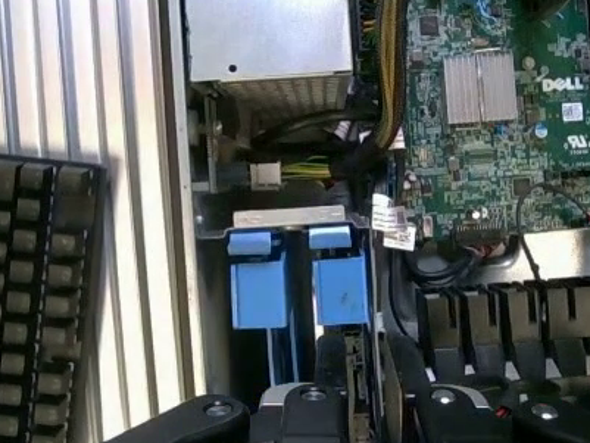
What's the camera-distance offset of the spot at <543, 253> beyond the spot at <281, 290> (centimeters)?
Roughly 14.1 cm farther from the camera.
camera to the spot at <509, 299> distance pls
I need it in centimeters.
I'd estimate 29.4 cm.
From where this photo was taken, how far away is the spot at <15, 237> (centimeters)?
Estimated at 36.7 cm.
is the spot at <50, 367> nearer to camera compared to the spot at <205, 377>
No.
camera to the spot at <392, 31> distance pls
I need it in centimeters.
Close to 28.0 cm.
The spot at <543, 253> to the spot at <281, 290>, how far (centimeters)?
Approximately 22.0 cm.
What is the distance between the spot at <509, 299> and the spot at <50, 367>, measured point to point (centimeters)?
roughly 28.2 cm
